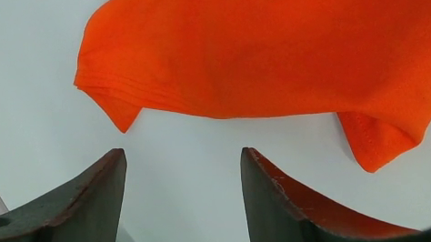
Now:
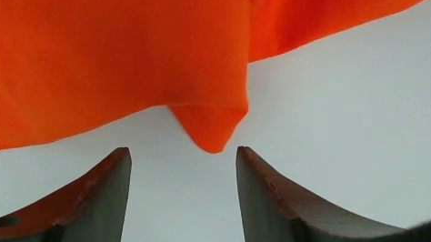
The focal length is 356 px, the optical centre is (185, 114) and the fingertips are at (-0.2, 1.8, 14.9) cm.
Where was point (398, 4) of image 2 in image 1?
out of view
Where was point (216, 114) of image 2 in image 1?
[391, 137]
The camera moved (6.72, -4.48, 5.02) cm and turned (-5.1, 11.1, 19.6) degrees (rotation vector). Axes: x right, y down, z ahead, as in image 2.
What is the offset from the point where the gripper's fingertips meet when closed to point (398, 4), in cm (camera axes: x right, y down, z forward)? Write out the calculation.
In image 1: out of view, so can't triangulate
Depth by eye ≈ 16.8 cm
Right of the camera ≈ 10.2 cm
Down from the camera ≈ -5.3 cm
From the fingertips = (right, down, depth) - fingertips = (10.2, -5.3, 16.8) - (-0.2, 1.8, 14.9) = (10.4, -7.1, 1.9) cm
Between the fingers? no
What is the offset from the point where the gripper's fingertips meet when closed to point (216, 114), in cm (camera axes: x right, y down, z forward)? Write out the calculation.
In image 1: (391, 137)
Lens distortion: small
With the camera's turn undone = (391, 137) rotated by (5.1, -11.1, -19.6) degrees = (300, 51)
Disparity in x = 300 - 216 = 84 px
Pixels from centre = 300 - 185 = 115 px
Depth = (focal length × move right - pixels from centre × move ahead) / disparity = (356 × 6.72 - 115 × 5.02) / 84 = (2392.32 - 577.3) / 84 = 1815.02 / 84 = 21.6 cm
Right of the camera = (x - centre x) × depth / focal length = (216 - 185) × 21.6 / 356 = 1.9 cm
Down from the camera = (y - centre y) × depth / focal length = (114 - 114) × 21.6 / 356 = 0.0 cm
From the fingertips = (right, down, depth) - fingertips = (1.9, 0.0, 21.6) - (-0.2, 1.8, 14.9) = (2.1, -1.8, 6.7) cm
Between the fingers? no
